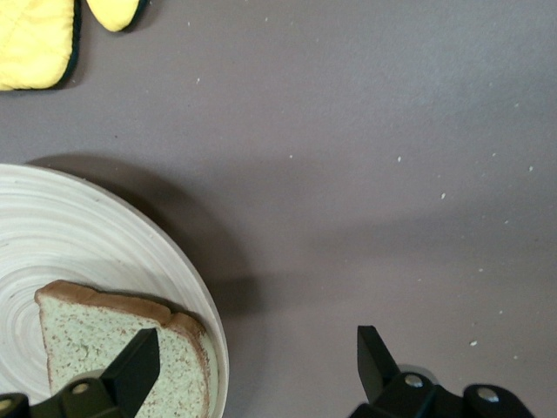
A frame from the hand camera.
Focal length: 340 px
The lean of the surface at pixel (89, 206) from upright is 63°.
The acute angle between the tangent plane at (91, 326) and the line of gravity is 87°.
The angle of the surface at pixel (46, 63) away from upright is 74°.
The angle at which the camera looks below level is 76°.
